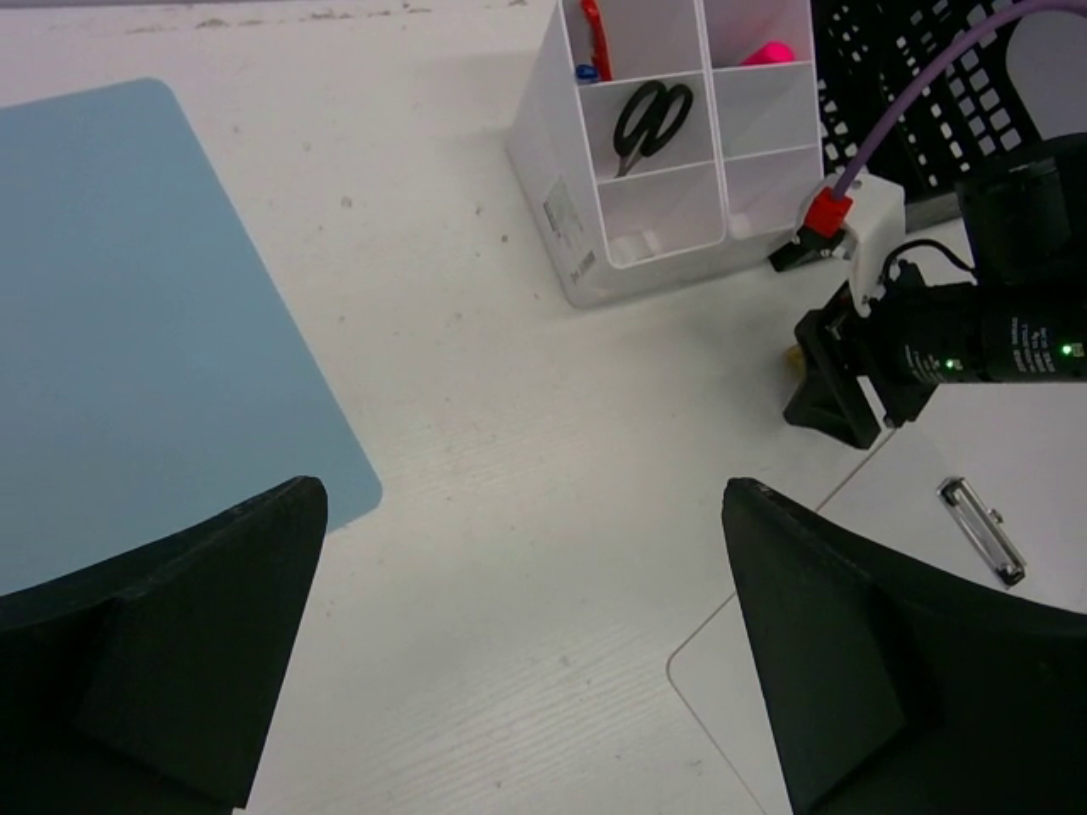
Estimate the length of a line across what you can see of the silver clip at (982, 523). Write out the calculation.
True size ≈ 10.1 cm
Endpoints: (949, 479), (1022, 578)
Size in the image = √((1022 - 949)² + (578 - 479)²) = 123 px
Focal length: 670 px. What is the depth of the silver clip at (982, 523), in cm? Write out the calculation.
Depth = focal length · true size / size in the image = 670 · 10.1 / 123 = 55.0 cm
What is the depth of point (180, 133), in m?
0.413
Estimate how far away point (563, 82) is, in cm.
38.7
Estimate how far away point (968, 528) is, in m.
0.543
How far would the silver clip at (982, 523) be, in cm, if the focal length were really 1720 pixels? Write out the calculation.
Depth = focal length · true size / size in the image = 1720 · 10.1 / 123 = 141.2 cm
